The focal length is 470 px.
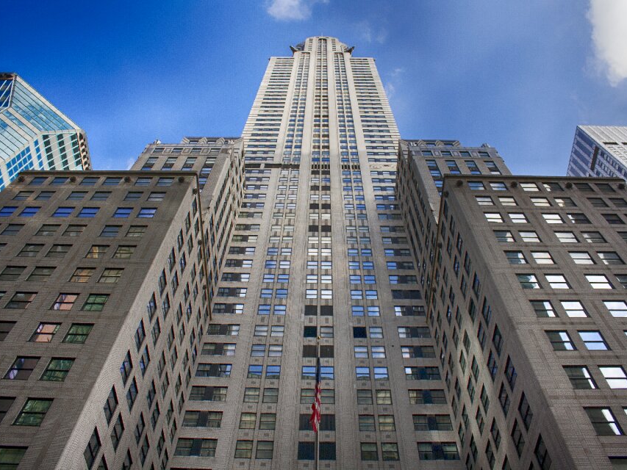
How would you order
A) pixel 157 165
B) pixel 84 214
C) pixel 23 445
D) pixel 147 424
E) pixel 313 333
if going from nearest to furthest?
pixel 23 445
pixel 147 424
pixel 84 214
pixel 313 333
pixel 157 165

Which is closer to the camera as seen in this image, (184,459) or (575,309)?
(575,309)

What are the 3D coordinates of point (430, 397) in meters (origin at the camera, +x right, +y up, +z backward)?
(12.62, -17.60, -50.54)

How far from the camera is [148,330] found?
38.5m

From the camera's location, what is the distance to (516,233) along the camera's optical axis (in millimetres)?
44358

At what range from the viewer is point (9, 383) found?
2985 cm

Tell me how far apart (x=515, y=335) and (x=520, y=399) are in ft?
14.6

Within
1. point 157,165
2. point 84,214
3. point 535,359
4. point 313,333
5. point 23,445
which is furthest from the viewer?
point 157,165

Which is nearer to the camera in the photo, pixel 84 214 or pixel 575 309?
pixel 575 309

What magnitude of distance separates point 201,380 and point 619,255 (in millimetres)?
43122

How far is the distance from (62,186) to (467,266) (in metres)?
43.3

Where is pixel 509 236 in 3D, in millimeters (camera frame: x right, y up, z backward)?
(18473, -108, -44160)

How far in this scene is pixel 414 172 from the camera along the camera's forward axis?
7043cm

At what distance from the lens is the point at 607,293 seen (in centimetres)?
3770

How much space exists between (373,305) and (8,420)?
42.8 metres

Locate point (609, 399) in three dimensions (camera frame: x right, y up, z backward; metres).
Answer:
(18.71, -10.38, -29.72)

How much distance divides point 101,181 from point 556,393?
4739cm

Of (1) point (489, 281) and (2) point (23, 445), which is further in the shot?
(1) point (489, 281)

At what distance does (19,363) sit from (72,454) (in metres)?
8.50

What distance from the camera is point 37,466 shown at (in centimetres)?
2558

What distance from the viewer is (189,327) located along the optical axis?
1988 inches

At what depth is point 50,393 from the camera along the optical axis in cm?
2919

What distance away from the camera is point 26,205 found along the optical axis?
47001 millimetres
